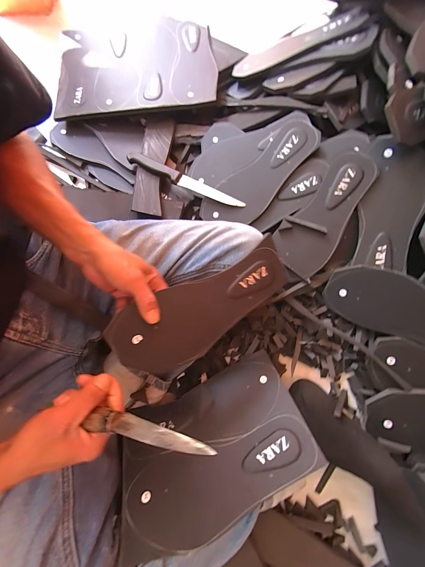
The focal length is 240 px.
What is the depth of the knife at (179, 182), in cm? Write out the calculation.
Opposite edges: (127, 153), (242, 207)
True size across the view ≈ 25.3 cm
Size in pixels = √((242 - 127)² + (207 - 153)²) = 127 px
Distance = focal length × true size / size in pixels = 240 × 25.3 / 127 = 47.8 cm
